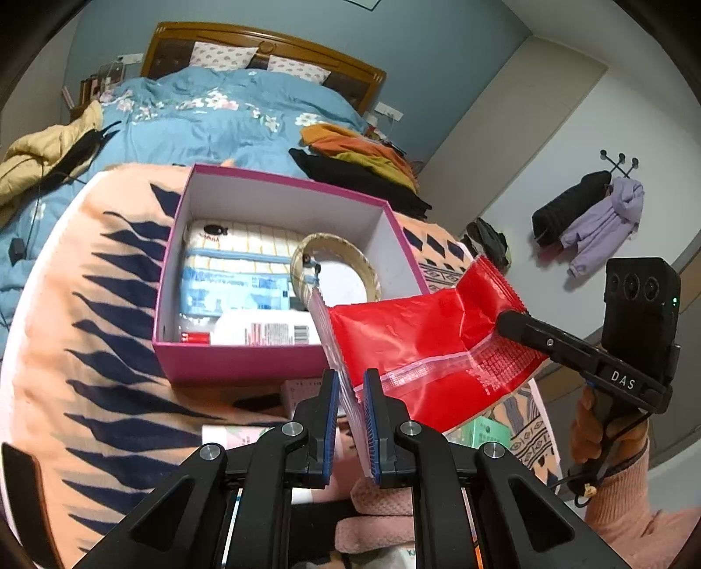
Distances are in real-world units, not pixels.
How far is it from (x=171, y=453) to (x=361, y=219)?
1.345 feet

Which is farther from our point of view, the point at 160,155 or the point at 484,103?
the point at 484,103

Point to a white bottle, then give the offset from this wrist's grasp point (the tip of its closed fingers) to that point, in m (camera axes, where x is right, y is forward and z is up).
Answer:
(263, 333), offset (-0.087, 0.124, 0.011)

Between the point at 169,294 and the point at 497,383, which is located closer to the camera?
the point at 497,383

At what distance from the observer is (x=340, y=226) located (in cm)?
42.3

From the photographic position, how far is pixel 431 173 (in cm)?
222.4

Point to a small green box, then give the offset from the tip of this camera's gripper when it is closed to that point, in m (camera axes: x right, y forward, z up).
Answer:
(486, 431), offset (0.213, 0.227, -0.160)

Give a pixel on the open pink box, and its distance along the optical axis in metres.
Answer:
[246,363], 0.211 metres

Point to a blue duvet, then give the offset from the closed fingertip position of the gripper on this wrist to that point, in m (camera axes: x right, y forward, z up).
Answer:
(197, 118), offset (-0.511, 0.489, 0.665)

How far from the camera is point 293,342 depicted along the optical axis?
0.269 meters

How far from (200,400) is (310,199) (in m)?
0.297

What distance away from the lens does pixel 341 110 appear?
127.7cm

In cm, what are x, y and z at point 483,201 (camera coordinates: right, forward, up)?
(99.3, 175.1, 80.6)

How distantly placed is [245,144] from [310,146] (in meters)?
0.245

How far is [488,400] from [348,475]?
0.154 meters

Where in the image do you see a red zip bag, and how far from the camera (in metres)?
(416, 333), 0.154 metres

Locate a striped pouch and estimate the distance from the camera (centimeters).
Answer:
(246, 237), 34.7 centimeters

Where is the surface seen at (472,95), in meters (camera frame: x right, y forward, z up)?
(1.072, 1.653, 1.897)

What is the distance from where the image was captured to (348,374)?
130 mm

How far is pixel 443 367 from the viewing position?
0.147 m

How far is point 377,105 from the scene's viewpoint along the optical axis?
1.735m

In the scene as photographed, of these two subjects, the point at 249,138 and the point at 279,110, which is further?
the point at 279,110

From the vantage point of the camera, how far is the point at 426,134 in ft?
6.617
